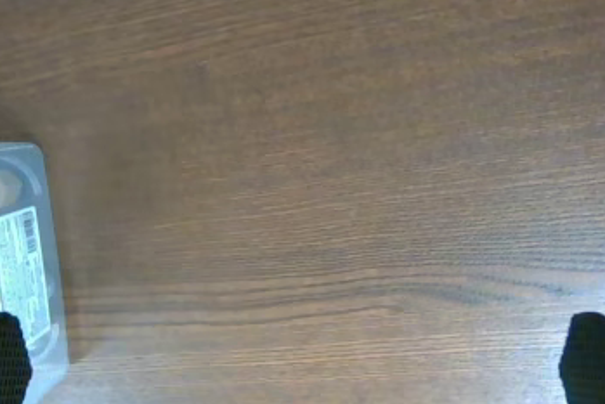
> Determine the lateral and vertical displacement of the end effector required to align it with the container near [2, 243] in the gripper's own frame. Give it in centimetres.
left by 16.4, then down by 11.8
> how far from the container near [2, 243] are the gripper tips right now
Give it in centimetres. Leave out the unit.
27.8
